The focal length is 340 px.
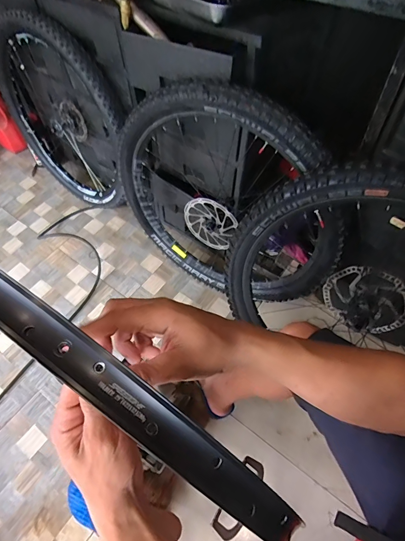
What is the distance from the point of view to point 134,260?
4.338ft

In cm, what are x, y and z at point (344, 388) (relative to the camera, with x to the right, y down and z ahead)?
(15.2, 12.7, 36.3)

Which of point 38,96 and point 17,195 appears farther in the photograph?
point 17,195

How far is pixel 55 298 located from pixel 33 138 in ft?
2.355

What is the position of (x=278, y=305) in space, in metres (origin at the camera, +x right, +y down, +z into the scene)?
(0.242, 0.110, 1.070)

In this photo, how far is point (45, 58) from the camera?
114.3cm

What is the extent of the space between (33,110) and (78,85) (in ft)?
1.474

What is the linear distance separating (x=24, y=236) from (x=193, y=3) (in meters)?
1.090

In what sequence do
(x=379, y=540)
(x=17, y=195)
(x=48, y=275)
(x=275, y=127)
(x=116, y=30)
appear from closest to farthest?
(x=379, y=540) → (x=275, y=127) → (x=116, y=30) → (x=48, y=275) → (x=17, y=195)

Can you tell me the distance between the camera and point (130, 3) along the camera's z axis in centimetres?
76.7

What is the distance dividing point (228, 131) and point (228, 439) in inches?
33.06

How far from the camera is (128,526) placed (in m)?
0.297

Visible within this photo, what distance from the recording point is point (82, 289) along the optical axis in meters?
1.253

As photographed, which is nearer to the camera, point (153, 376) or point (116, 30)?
point (153, 376)

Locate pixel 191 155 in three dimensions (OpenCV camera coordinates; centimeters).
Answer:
(-3.5, -35.6, 103.4)

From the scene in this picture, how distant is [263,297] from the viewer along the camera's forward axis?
109.5cm

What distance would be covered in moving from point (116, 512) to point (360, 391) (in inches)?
10.50

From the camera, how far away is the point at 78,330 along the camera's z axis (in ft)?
0.858

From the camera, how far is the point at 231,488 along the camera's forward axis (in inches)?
10.68

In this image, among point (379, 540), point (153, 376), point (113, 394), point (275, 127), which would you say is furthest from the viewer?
point (275, 127)

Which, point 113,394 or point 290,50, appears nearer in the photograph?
point 113,394

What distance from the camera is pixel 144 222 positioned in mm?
1149

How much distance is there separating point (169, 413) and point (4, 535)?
953 millimetres
